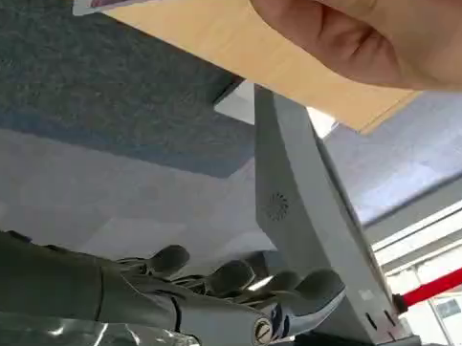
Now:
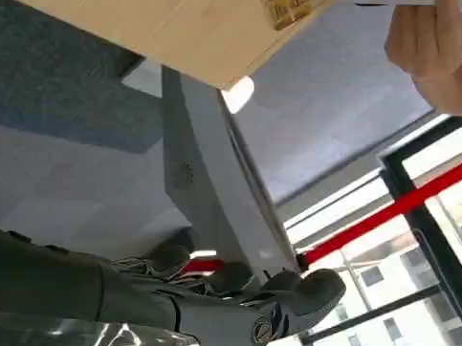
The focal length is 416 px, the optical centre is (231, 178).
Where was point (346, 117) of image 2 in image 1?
[438, 142]
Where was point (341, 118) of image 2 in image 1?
[433, 144]
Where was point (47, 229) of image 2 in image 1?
[128, 249]
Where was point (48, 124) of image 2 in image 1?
[139, 149]
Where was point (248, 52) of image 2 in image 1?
[398, 92]
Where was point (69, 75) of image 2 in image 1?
[164, 103]
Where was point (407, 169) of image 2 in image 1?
out of view
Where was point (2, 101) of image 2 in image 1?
[100, 128]
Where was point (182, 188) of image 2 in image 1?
[275, 219]
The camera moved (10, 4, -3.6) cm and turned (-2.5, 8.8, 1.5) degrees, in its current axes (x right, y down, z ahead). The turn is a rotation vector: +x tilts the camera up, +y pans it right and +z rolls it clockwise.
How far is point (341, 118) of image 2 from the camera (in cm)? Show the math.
In image 1: (433, 144)
Lens distortion: small
With the camera's turn undone = (433, 144) rotated by (2.5, -8.8, -1.5) degrees = (359, 124)
Disparity in x = 359 - 341 = 18 px
Pixels from centre = 359 - 231 = 128 px
Depth = (focal length · move right - pixels from centre · move ahead) / disparity = (416 · 10 - 128 · (-3.6)) / 18 = (4160 - (-460.8)) / 18 = 4620.8 / 18 = 256.7 cm
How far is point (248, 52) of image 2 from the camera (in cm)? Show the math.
In image 1: (398, 92)
Lens distortion: small
With the camera's turn undone = (398, 92) rotated by (2.5, -8.8, -1.5) degrees = (326, 74)
Disparity in x = 326 - 248 = 78 px
Pixels from centre = 326 - 231 = 95 px
Depth = (focal length · move right - pixels from centre · move ahead) / disparity = (416 · 10 - 95 · (-3.6)) / 78 = (4160 - (-342)) / 78 = 4502 / 78 = 57.7 cm
